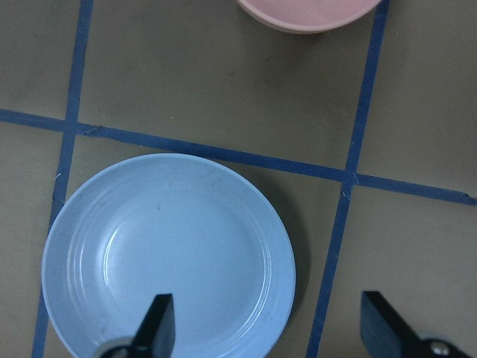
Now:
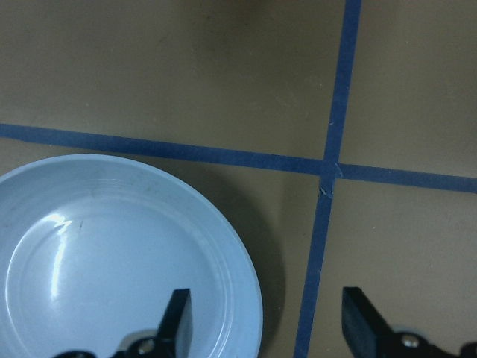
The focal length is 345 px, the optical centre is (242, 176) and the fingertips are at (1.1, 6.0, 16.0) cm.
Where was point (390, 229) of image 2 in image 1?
[393, 226]
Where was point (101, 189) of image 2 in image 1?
[177, 180]
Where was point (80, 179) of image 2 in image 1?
[162, 172]
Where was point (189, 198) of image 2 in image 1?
[245, 192]
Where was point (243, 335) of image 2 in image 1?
[276, 302]
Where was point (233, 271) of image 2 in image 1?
[273, 251]
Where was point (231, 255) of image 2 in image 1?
[272, 237]
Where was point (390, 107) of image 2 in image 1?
[397, 133]
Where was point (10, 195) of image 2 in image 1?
[111, 180]
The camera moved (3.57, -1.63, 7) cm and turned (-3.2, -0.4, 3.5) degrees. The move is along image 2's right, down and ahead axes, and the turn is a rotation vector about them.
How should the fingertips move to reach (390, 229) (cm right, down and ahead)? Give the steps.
Same point in image 1: (393, 226)
Lens distortion: small
With the camera's turn undone = (393, 226) rotated by (3.2, 0.4, -3.5) degrees = (397, 197)
Shift in y = 197 - 229 = -32 px
Pixels from centre = 197 - 176 = 21 px
Depth = (focal length * move down - pixels from centre * move ahead) / shift = (345 * (-1.63) - 21 * 7) / (-32) = (-562.35 - 147) / (-32) = -709.35 / (-32) = 22.2 cm
Right of the camera = (x - centre x) * depth / focal length = (390 - 242) * 22.2 / 345 = 9.5 cm
Down from the camera = (y - centre y) * depth / focal length = (229 - 176) * 22.2 / 345 = 3.4 cm
From the fingertips = (right, down, depth) - fingertips = (9.5, 3.4, 22.2) - (1.1, 6.0, 16.0) = (8.4, -2.6, 6.2) cm
Is that point where the fingertips would close? no
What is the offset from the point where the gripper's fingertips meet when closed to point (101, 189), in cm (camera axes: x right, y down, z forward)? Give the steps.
Same point in image 1: (177, 180)
Lens distortion: small
With the camera's turn undone = (177, 180) rotated by (3.2, 0.4, -3.5) degrees = (179, 165)
Shift in x = 179 - 101 = 78 px
Pixels from centre = 179 - 242 = -63 px
Depth = (focal length * move right - pixels from centre * move ahead) / shift = (345 * 3.57 - (-63) * 7) / 78 = (1231.65 - (-441)) / 78 = 1672.65 / 78 = 21.4 cm
Right of the camera = (x - centre x) * depth / focal length = (101 - 242) * 21.4 / 345 = -8.7 cm
Down from the camera = (y - centre y) * depth / focal length = (189 - 176) * 21.4 / 345 = 0.8 cm
From the fingertips = (right, down, depth) - fingertips = (-8.7, 0.8, 21.4) - (1.1, 6.0, 16.0) = (-9.8, -5.2, 5.4) cm
Is that point where the fingertips would close? no
